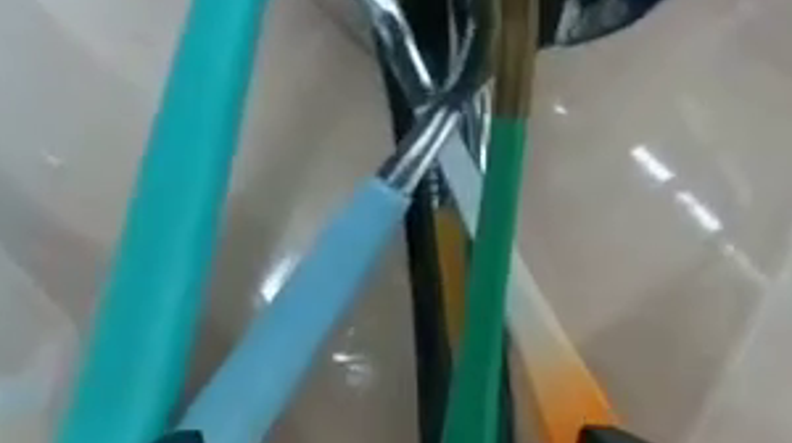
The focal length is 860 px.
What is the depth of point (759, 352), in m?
0.16
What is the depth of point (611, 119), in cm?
16.5
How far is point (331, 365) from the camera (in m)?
0.17
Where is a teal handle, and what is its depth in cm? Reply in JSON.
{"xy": [130, 383], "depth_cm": 15.5}
